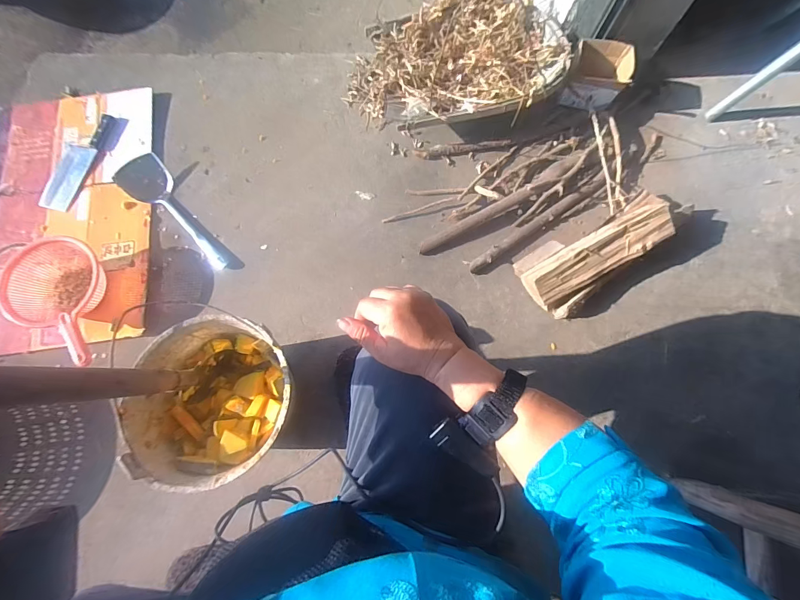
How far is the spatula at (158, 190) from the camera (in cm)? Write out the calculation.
Opposite edges: (119, 168), (229, 261)
Actual span: about 34.9 cm
Span in the image = sqrt((229 - 119)^2 + (261 - 168)^2) = 144 px
Focal length: about 360 px
Distance = focal length * actual span / span in the image = 360 * 34.9 / 144 = 87.2 cm
